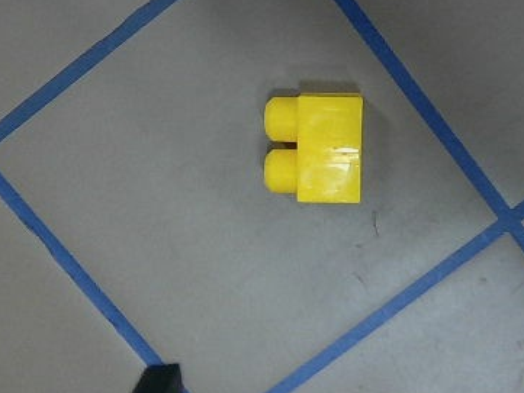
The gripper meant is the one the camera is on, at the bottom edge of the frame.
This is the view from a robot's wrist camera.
What lateral offset do the fingertips have to make up to be aligned with the yellow block?
A) left 2.4 cm B) right 2.4 cm
=> A)
How far is it, along the gripper's heading, from the fingertips to the yellow block?
A) 23.2 cm B) 49.9 cm
=> A)
